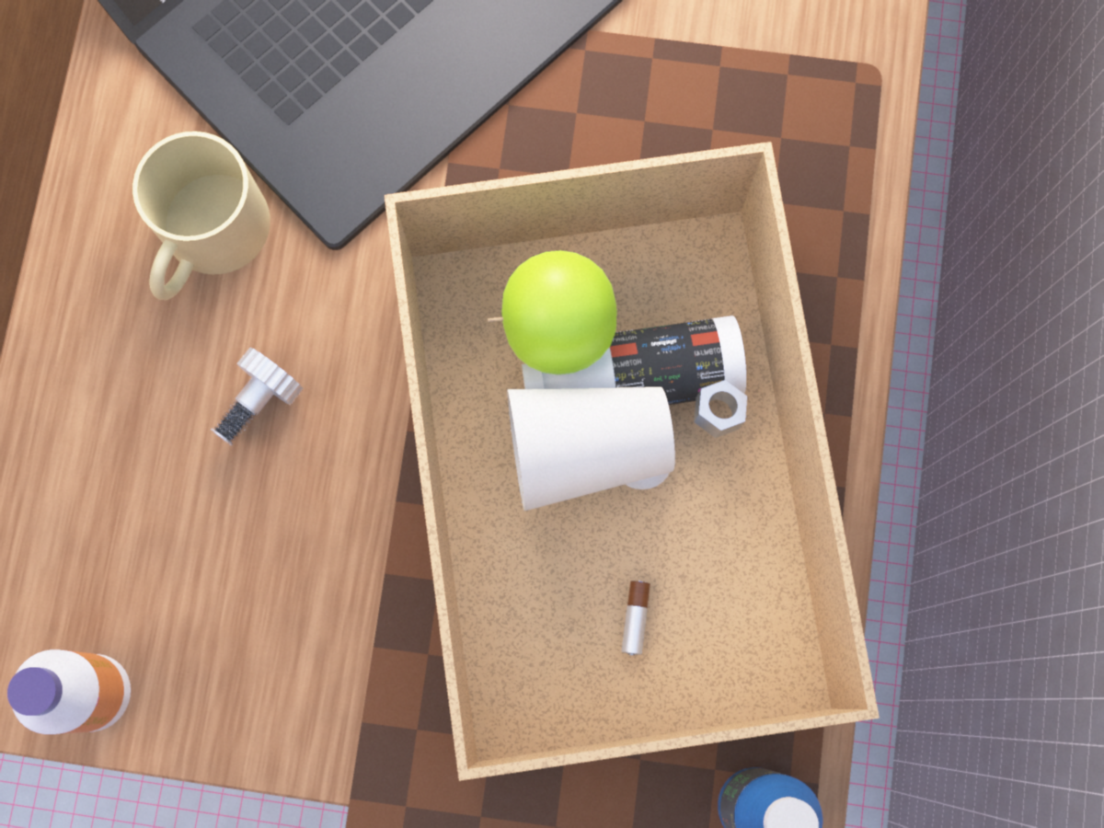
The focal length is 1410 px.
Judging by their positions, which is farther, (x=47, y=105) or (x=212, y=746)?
(x=47, y=105)

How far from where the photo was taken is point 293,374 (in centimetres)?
103.4

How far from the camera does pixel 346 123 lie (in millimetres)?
1061

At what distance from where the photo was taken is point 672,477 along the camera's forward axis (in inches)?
39.84

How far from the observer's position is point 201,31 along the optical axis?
1075 mm

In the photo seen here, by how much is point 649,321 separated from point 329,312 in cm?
23.7

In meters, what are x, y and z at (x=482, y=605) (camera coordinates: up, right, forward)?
(-0.136, -0.049, 0.994)

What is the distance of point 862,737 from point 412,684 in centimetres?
98.5

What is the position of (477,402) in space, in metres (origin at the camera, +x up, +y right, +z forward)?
(0.008, -0.054, 1.023)

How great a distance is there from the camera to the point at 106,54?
3.561 feet

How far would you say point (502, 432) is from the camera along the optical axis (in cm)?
101.9

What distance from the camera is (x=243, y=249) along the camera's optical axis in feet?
3.365

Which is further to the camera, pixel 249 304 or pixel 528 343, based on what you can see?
pixel 249 304

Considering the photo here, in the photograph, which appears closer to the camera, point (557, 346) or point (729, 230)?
point (557, 346)

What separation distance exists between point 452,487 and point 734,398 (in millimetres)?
212

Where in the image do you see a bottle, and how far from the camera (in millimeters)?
[69, 692], 892 millimeters

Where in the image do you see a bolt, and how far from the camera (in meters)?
[257, 393], 0.997 meters

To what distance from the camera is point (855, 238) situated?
1.051m

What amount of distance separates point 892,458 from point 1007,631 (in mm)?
495
